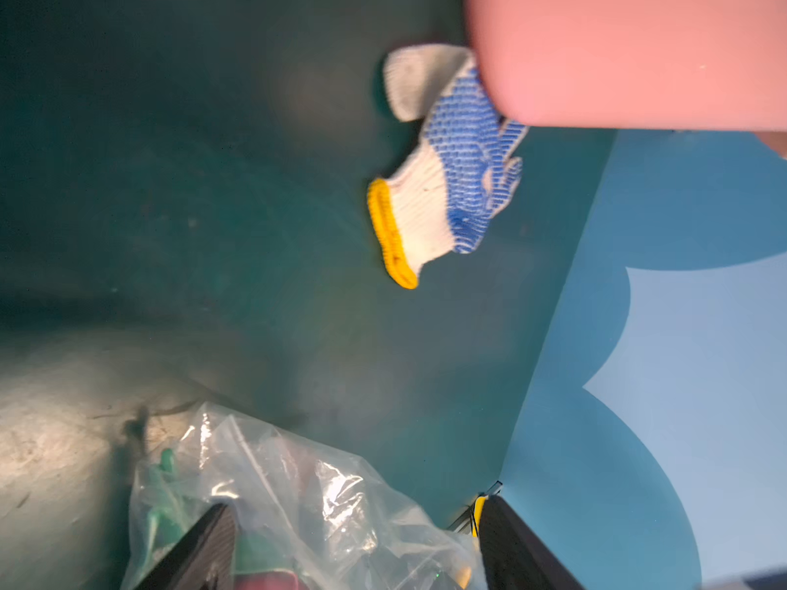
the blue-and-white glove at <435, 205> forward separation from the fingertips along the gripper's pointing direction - 14 centimeters.
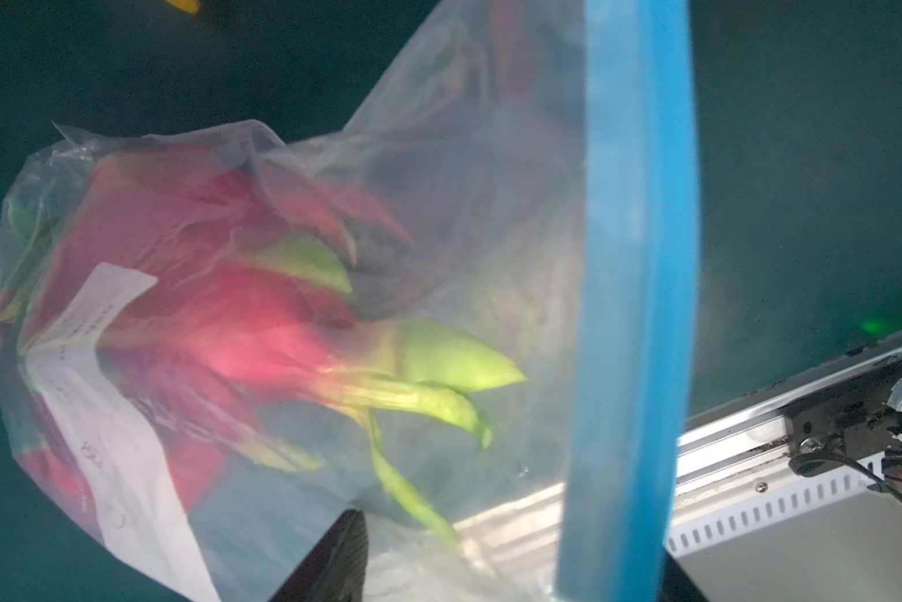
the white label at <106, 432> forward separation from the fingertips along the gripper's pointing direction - 5 centimeters.
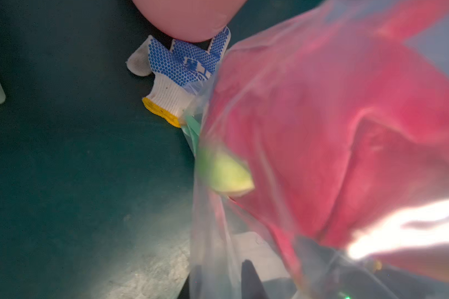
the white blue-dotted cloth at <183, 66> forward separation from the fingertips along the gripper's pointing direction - 22 centimeters.
